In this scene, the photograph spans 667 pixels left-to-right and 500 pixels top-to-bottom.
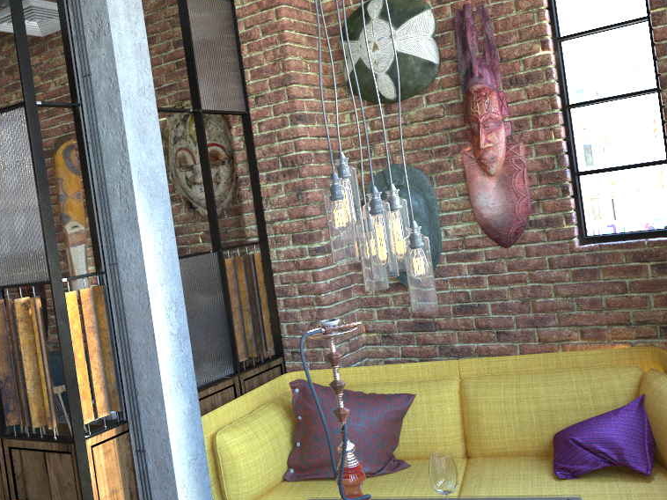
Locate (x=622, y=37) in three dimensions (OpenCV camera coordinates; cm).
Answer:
(126, -94, 353)

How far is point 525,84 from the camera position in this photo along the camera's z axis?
143 inches

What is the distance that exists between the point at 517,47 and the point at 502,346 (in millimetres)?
1397

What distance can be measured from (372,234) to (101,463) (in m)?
1.46

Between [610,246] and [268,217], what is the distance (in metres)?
1.60

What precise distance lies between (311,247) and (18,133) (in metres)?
1.57

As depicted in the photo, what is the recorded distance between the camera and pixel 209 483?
3.08m

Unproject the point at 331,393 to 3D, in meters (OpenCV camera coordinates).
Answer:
(-0.01, 0.63, 3.45)

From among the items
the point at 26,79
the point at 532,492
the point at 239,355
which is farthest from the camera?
the point at 239,355

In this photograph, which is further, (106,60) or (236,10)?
(236,10)

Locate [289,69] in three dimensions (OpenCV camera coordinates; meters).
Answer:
(-0.22, -0.89, 3.79)

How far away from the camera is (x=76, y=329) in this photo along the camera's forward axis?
285cm

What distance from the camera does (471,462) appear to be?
3477 millimetres

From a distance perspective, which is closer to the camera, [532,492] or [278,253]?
[532,492]

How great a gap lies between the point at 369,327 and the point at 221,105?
1.40 m

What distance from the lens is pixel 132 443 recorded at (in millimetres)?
3004

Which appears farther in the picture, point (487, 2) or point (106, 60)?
point (487, 2)

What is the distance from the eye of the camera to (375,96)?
12.8ft

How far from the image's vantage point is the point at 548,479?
123 inches

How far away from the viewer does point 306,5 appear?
3.96m

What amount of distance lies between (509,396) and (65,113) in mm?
3433

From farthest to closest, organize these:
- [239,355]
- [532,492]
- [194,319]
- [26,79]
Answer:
1. [239,355]
2. [194,319]
3. [532,492]
4. [26,79]

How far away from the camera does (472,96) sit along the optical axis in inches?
142
